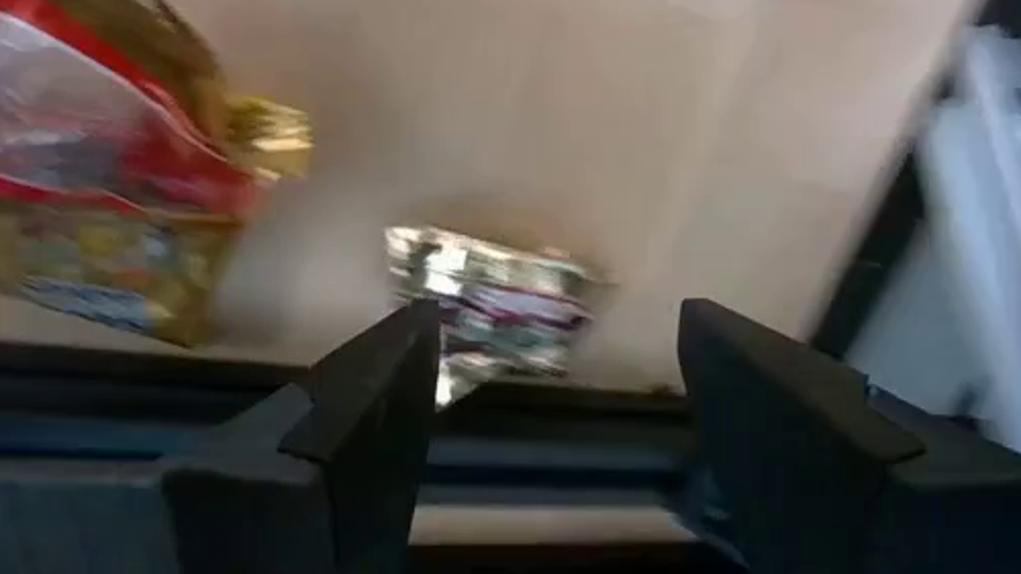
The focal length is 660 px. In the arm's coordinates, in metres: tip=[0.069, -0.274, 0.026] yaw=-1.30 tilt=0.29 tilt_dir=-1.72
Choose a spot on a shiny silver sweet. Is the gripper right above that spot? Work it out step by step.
Shiny silver sweet: at (495, 303)
Going straight down, the gripper lands at: (509, 227)
Gap right in the picture ≈ -0.004 m
Gap up in the picture ≈ -0.017 m
Picture right, in the arm's axes = (cos(yaw), sin(yaw)) = (cos(-1.30), sin(-1.30)) = (0.267, -0.964)
Picture up, in the arm's axes = (-sin(yaw), cos(yaw)) = (0.964, 0.267)
Move = gap right × picture right + gap up × picture up = -0.004 × (0.267, -0.964) + (-0.017) × (0.964, 0.267) = (-0.017, -0.001) m
Target = tip + move = (0.069, -0.274) + (-0.017, -0.001) = (0.052, -0.275) m
Length of the move = √((-0.017)² + (-0.001)²) = 0.017 m
Lined up (within 0.02 m)? 0.017 < 0.02, so yes
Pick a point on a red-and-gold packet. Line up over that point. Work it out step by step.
Red-and-gold packet: at (45, 150)
Going straight down, the gripper lands at: (509, 227)
Gap right in the picture ≈ -0.078 m
Gap up in the picture ≈ 0.030 m
Picture right, in the arm's axes = (cos(yaw), sin(yaw)) = (cos(-1.30), sin(-1.30)) = (0.267, -0.964)
Picture up, in the arm's axes = (-sin(yaw), cos(yaw)) = (0.964, 0.267)
Move = gap right × picture right + gap up × picture up = -0.078 × (0.267, -0.964) + 0.030 × (0.964, 0.267) = (0.008, 0.083) m
Target = tip + move = (0.069, -0.274) + (0.008, 0.083) = (0.077, -0.191) m
Length of the move = √(0.008² + 0.083²) = 0.083 m
Already lined up (within 0.02 m)? 0.083 ≥ 0.02, so no
